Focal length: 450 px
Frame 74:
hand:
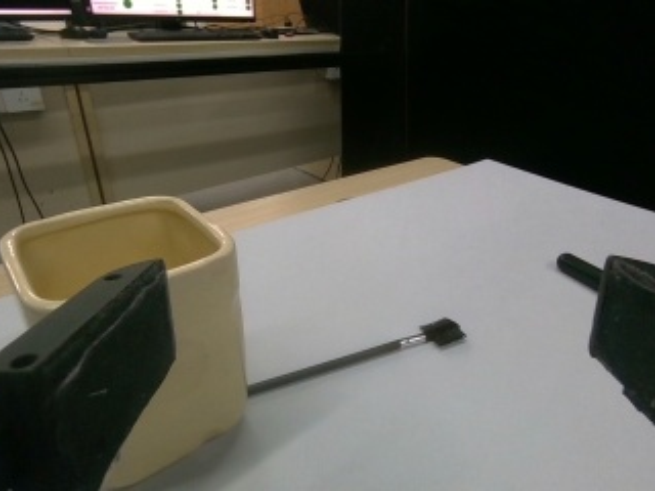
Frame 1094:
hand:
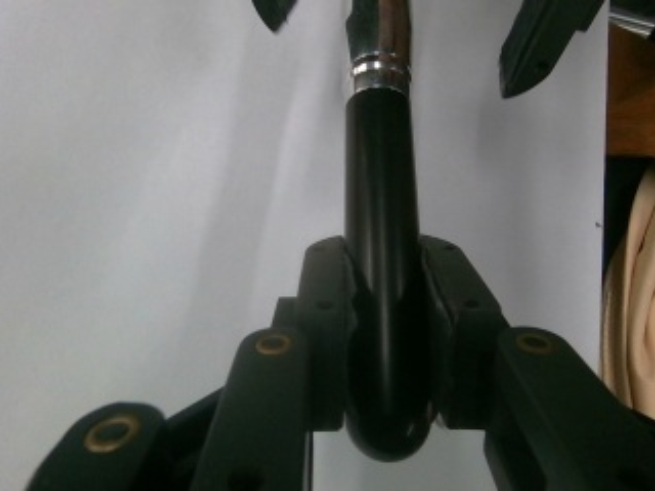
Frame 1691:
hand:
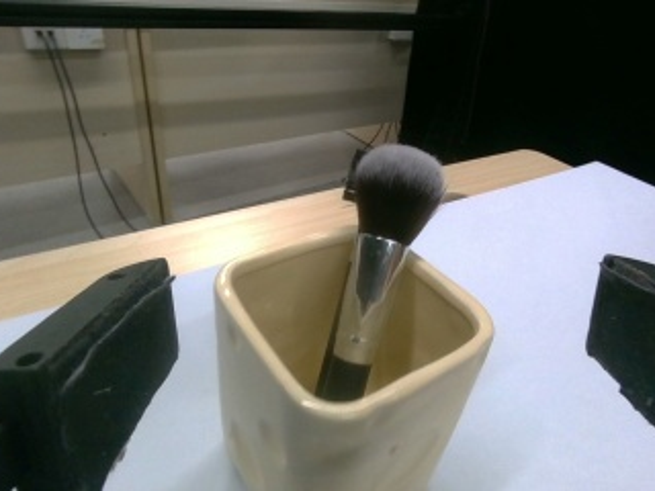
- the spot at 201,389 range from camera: 24.8 centimeters
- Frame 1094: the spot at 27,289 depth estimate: 15.0 centimeters
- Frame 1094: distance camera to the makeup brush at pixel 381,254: 9.4 centimeters
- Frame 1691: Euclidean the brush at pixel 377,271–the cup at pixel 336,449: 6.8 centimeters
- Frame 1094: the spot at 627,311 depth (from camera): 22.2 centimeters
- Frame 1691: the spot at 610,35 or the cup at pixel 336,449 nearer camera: The cup at pixel 336,449
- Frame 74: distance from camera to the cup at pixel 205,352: 19.8 centimeters
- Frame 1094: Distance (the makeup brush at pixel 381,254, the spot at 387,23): 6.4 centimeters
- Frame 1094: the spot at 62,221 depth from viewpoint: 15.9 centimeters
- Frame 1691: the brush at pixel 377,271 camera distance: 17.1 centimeters
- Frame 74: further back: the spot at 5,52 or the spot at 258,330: The spot at 5,52
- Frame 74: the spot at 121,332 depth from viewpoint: 7.2 centimeters
